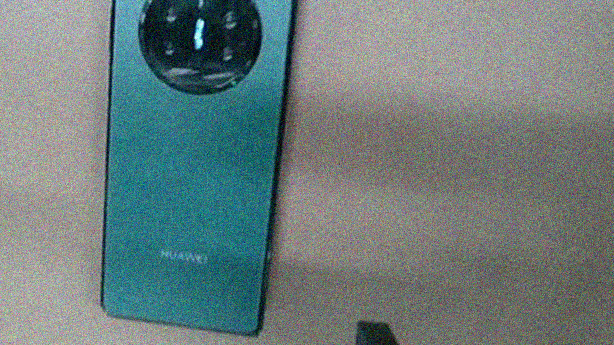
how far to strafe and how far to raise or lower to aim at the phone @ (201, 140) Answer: Right by 0.5 centimeters; up by 3.6 centimeters.
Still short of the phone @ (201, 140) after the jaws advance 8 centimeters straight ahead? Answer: Yes.
